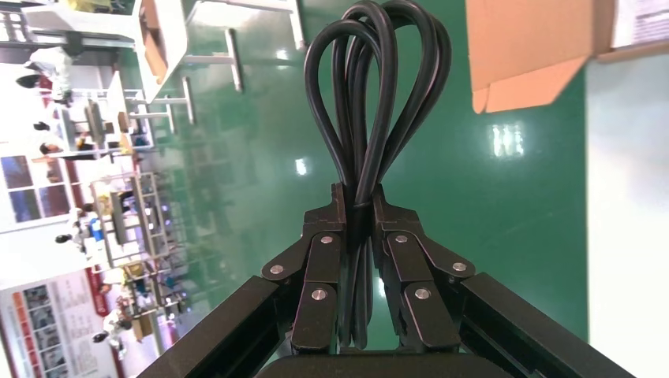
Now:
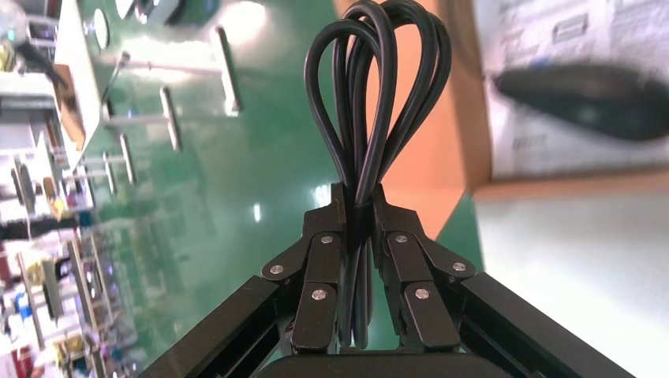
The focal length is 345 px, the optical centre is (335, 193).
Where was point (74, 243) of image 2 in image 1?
[137, 180]
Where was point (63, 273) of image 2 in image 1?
[126, 206]
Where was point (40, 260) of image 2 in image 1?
[108, 192]
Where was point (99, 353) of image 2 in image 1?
[156, 278]
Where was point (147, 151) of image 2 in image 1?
[209, 92]
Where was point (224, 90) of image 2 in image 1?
[292, 30]
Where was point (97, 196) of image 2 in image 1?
[157, 137]
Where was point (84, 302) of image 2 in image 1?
[144, 233]
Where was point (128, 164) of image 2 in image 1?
[189, 106]
